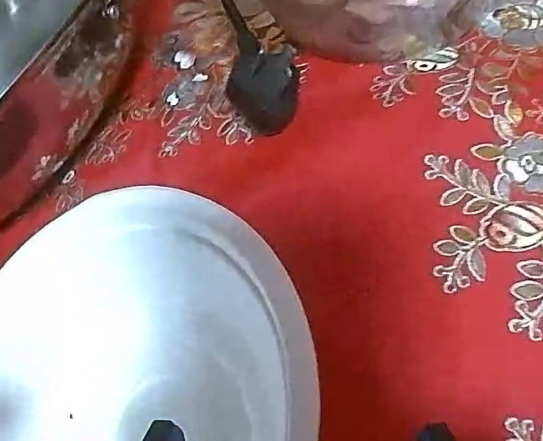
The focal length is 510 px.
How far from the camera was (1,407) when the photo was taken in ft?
0.56

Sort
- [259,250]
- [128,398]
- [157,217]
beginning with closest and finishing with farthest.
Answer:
[259,250] → [157,217] → [128,398]

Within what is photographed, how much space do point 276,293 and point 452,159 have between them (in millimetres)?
109

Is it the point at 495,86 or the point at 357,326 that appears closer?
the point at 357,326

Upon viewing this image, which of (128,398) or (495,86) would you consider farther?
(495,86)

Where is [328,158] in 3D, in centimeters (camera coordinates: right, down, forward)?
(2.4, -2.7, 22.1)

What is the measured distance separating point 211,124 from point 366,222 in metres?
0.10

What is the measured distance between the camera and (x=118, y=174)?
0.864 ft

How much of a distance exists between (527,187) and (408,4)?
0.305ft

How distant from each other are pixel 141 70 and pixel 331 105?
5.29 inches

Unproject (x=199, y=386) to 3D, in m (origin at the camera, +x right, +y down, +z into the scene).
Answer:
(-0.027, 0.061, 0.182)

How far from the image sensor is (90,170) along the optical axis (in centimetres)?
27.5

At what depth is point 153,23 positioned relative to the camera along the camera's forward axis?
1.076 feet

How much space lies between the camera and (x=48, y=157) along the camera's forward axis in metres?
0.25

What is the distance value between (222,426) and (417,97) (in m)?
0.16

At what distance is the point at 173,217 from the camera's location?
0.535 feet

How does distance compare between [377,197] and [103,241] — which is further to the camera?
[377,197]

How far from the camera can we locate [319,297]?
0.19m

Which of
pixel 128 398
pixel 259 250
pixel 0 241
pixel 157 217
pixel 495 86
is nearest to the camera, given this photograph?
pixel 259 250

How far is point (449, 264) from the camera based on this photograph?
0.18 meters

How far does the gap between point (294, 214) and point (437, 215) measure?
0.06 m

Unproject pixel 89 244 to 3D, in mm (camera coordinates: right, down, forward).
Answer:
(-66, 7, 179)

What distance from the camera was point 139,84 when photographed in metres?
0.30
